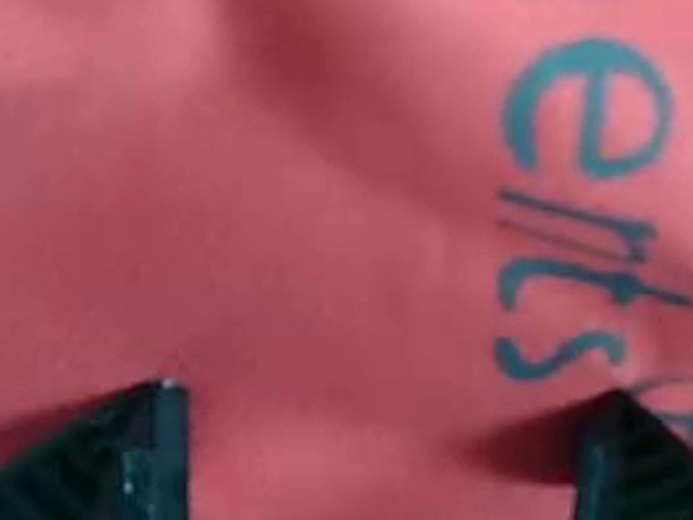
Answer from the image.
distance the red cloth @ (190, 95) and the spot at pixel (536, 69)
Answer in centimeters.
Just about 3 cm.
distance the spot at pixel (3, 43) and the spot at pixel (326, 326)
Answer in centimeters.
Just about 4 cm.
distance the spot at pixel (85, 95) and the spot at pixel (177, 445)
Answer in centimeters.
Just about 4 cm.
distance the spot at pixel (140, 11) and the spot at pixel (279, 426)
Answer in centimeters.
Just about 5 cm.
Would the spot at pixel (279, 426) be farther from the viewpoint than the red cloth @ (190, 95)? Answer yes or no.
Yes
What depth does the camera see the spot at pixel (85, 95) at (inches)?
The camera is 4 in from the spot at pixel (85, 95).
